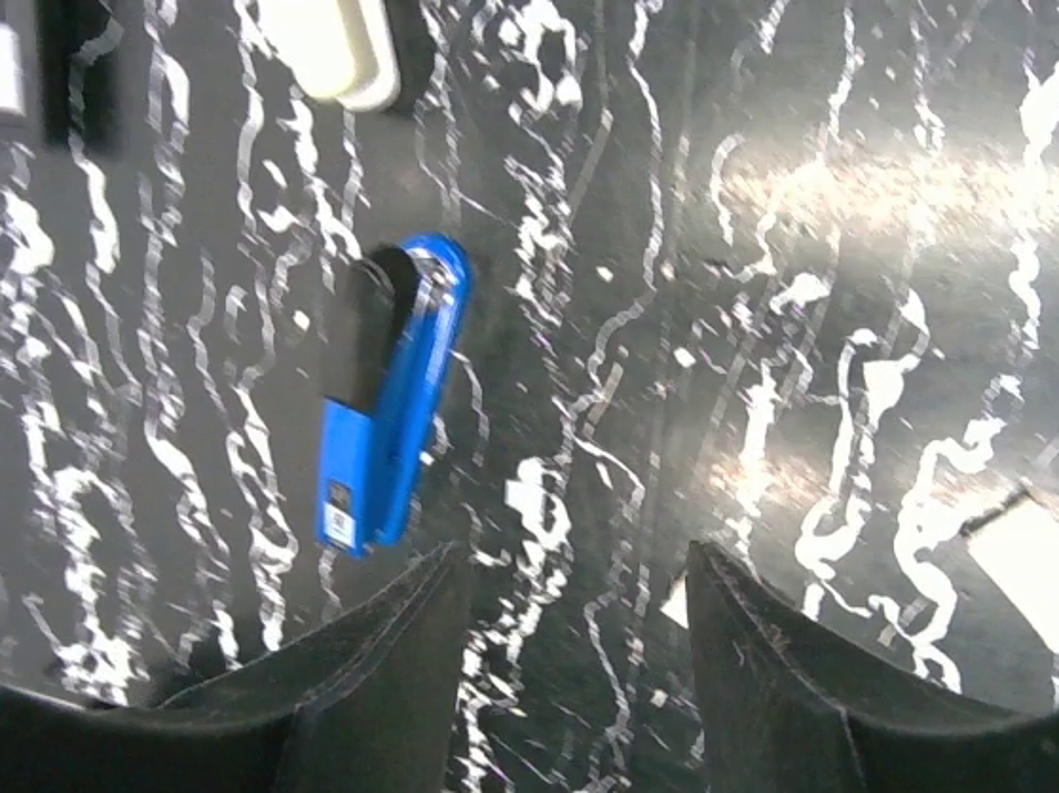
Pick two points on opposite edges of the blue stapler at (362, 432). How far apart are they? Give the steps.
Real span ≈ 14.7 cm
Edges: (332, 543), (417, 236)
Span in pixels = √((417 - 332)² + (543 - 236)²) = 319 px
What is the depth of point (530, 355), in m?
0.336
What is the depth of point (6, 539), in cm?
46.8
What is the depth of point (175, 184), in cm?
36.5
